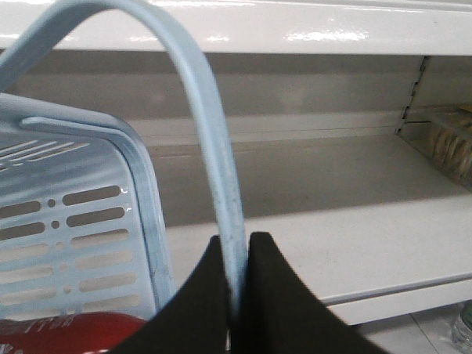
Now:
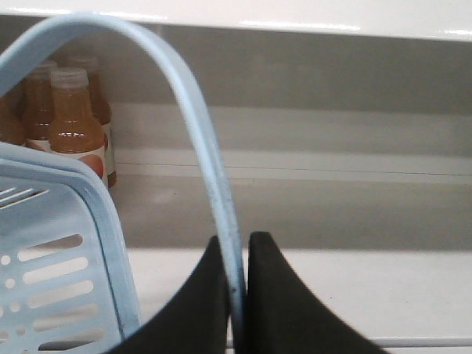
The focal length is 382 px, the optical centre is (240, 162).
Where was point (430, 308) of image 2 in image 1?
[323, 265]
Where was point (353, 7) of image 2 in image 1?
[238, 25]
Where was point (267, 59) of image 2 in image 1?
hidden
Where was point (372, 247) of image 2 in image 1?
[277, 209]
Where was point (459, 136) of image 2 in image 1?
[356, 90]
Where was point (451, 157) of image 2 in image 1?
[349, 109]
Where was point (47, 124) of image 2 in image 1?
out of view
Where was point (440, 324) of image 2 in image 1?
[331, 279]
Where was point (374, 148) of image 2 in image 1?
[280, 106]
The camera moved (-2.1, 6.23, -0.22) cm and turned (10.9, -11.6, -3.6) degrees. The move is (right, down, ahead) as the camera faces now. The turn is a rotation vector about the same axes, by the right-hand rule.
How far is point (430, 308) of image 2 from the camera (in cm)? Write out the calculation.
Match in image 1: (323, 265)
Lens distortion: small
With the camera's turn undone = (323, 265) rotated by (-10.9, 11.6, 3.6) degrees = (409, 368)
Parallax in y = 368 - 308 = 60 px
Pixels from centre = 368 - 162 = 206 px
Depth = (focal length * move down - pixels from centre * move ahead) / parallax = (382 * 6.23 - 206 * (-0.22)) / 60 = (2379.86 - (-45.32)) / 60 = 2425.18 / 60 = 40.4 cm
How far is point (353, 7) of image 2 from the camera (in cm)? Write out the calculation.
Match in image 1: (238, 25)
Lens distortion: small
With the camera's turn undone = (238, 25) rotated by (-10.9, 11.6, 3.6) degrees = (321, 103)
Parallax in y = 103 - 7 = 96 px
Pixels from centre = 103 - 162 = -59 px
Depth = (focal length * move down - pixels from centre * move ahead) / parallax = (382 * 6.23 - (-59) * (-0.22)) / 96 = (2379.86 - 12.98) / 96 = 2366.88 / 96 = 24.7 cm
